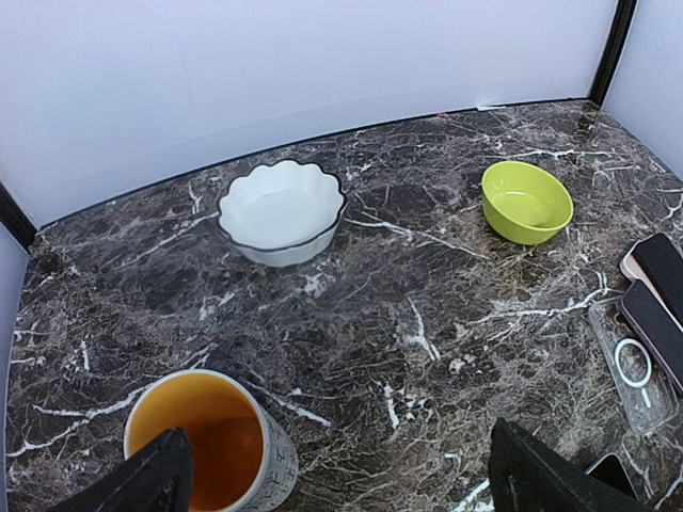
Question: What's the forward offset of the orange-lined mug at x=242, y=452 from the fingertips along the tool axis?
[A] 2 in
[B] 1 in
[C] 8 in
[D] 4 in
Answer: [D]

Question: how much up/down does the arm need to go, in the tool frame, to face the orange-lined mug at x=242, y=452 straight on
[A] 6 in down
[B] 6 in up
Answer: [A]

Question: If the hand keeps moving straight where it points, how far until the fingertips are level with the black phone case at x=646, y=322?
[A] 22 in
[B] 12 in
[C] 7 in
Answer: [C]

